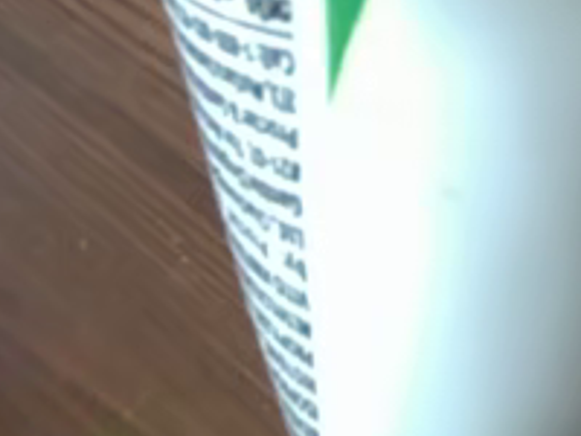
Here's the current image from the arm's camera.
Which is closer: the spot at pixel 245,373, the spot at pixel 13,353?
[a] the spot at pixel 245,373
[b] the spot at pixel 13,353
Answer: a
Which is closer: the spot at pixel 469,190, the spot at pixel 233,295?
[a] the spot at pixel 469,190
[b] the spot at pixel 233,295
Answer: a
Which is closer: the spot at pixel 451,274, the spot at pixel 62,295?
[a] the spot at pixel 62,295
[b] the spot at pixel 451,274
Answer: b
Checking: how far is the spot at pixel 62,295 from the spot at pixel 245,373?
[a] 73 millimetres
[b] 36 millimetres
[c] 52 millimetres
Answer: a
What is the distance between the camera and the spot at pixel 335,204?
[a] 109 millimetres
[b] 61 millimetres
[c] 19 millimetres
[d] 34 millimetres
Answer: b
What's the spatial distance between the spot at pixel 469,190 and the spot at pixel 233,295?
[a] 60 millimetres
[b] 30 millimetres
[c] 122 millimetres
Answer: c
